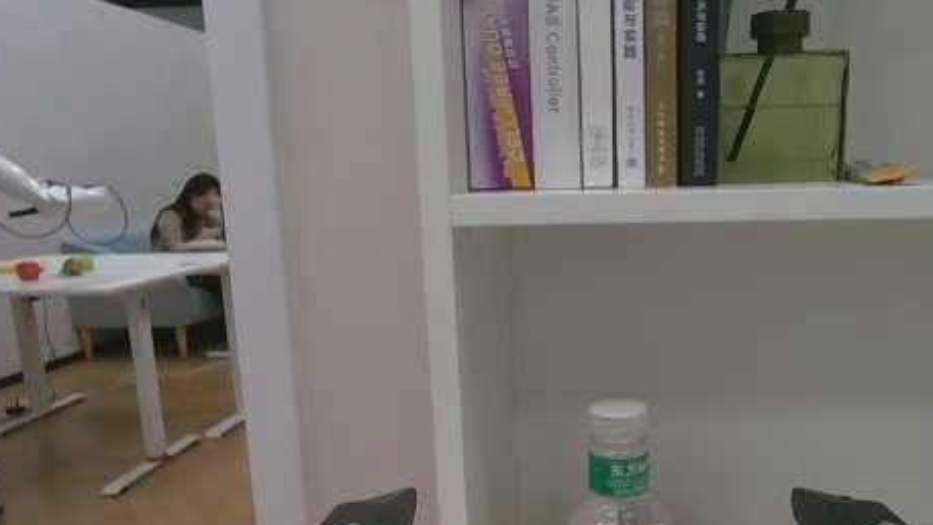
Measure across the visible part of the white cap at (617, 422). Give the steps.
True size ≈ 3.9 cm
Edge pixels: (588, 422), (648, 422)
Size in pixels = 648 - 588 = 60 px
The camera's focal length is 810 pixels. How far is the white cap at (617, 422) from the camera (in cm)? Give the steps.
Depth = focal length * true size / size in pixels = 810 * 3.9 / 60 = 52.6 cm
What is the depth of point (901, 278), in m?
0.694
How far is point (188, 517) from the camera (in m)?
2.605
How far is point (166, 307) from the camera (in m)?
4.701
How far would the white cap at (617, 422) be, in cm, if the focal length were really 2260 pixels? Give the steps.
Depth = focal length * true size / size in pixels = 2260 * 3.9 / 60 = 146.9 cm
